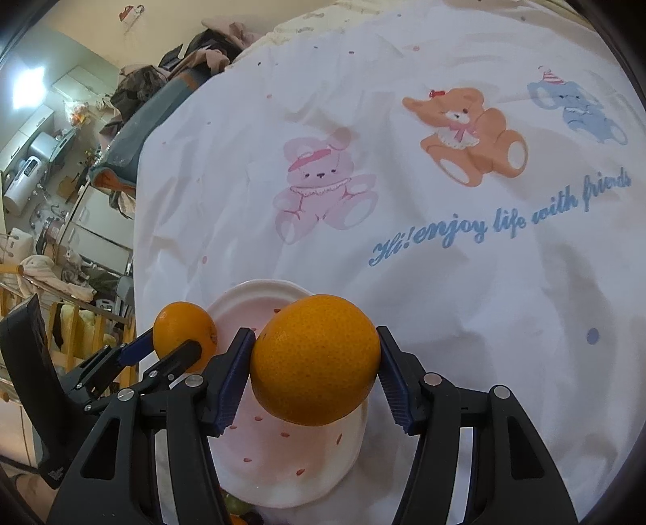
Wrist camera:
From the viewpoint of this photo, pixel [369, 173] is 215mm away.
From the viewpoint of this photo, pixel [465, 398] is 65mm away.
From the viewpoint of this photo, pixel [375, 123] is 223mm away.
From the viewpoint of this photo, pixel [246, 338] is 101mm away.
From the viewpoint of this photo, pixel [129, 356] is 165mm away.
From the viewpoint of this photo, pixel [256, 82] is 411mm away.
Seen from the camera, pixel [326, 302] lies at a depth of 101mm.
